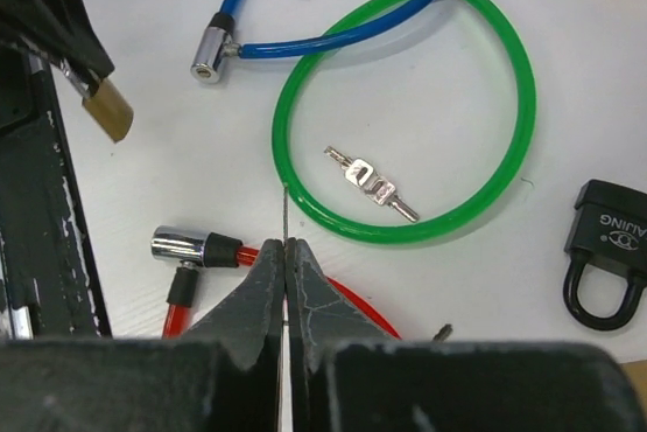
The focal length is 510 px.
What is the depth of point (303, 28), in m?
0.428
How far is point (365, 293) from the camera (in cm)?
33.4
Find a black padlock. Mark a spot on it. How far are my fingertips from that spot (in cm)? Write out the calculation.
Where the fingertips would meet: at (287, 248), depth ≈ 15.0 cm
Black padlock: at (630, 224), depth ≈ 30.2 cm
Ahead = object depth − fingertip depth = 30.2 − 15.0 = 15.2 cm
Right of the fingertips ≈ 20.5 cm
Down from the fingertips ≈ 0.3 cm
Distance = √(ahead² + right² + down²) = √(15.2² + 20.5² + 0.3²) = 25.5 cm
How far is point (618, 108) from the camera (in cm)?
36.0
